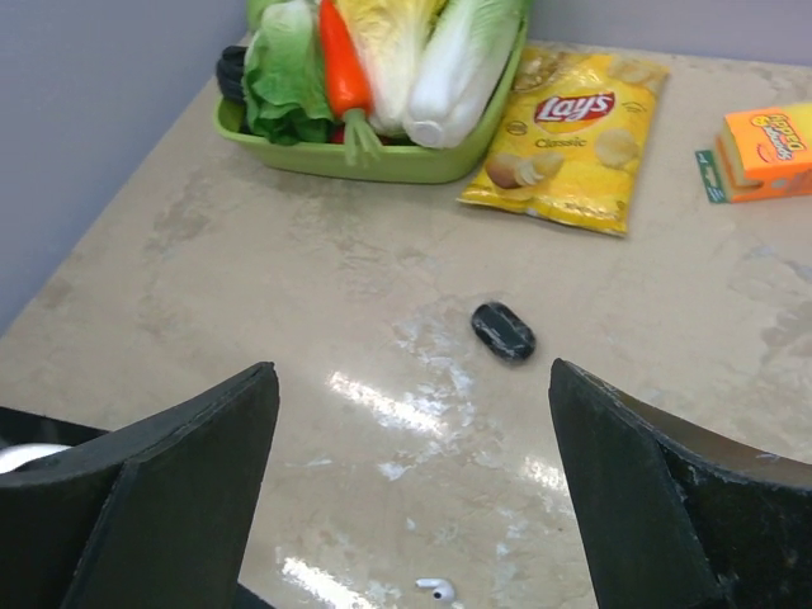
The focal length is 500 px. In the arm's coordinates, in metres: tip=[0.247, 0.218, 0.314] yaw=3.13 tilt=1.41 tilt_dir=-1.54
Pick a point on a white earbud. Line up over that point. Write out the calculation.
White earbud: at (444, 590)
Spot straight below the gripper: (505, 515)
Error right in the image ~ -0.051 m
Error up in the image ~ -0.054 m
Image right, in the arm's axes = (cos(yaw), sin(yaw)) = (cos(3.13), sin(3.13)) = (-1.000, 0.012)
Image up, in the arm's axes = (-sin(yaw), cos(yaw)) = (-0.012, -1.000)
Move = error right * image right + error up * image up = -0.051 * (-1.000, 0.012) + (-0.054) * (-0.012, -1.000) = (0.052, 0.053) m
Goal = tip + move = (0.247, 0.218) + (0.052, 0.053) = (0.299, 0.271) m
Distance to move = sqrt(0.052**2 + 0.053**2) = 0.074 m
Lined up already (within 0.02 m)? 0.074 >= 0.02, so no
